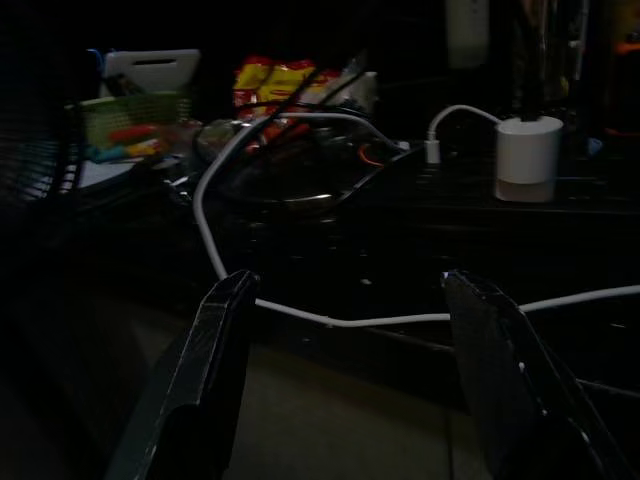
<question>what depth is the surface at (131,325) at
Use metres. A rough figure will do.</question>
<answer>0.48 metres</answer>
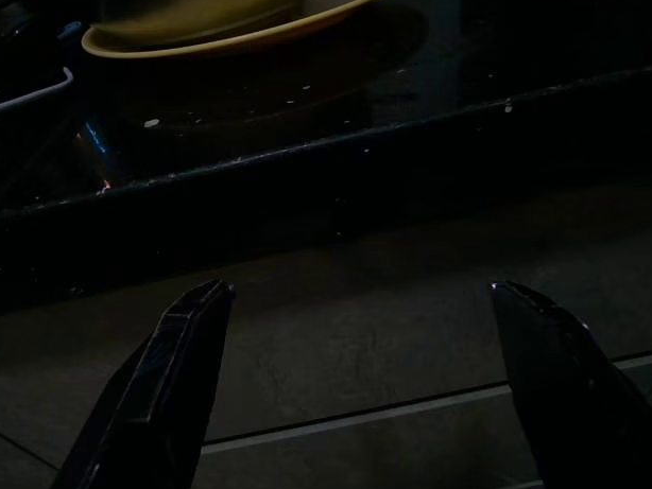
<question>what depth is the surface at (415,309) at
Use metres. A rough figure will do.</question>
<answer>0.25 metres</answer>
